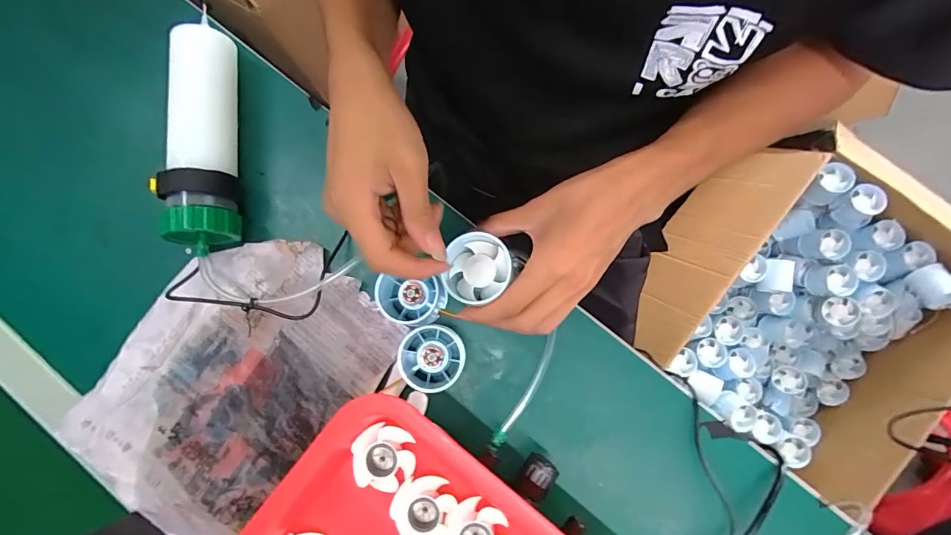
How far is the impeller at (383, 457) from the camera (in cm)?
30.1
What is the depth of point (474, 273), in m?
0.303
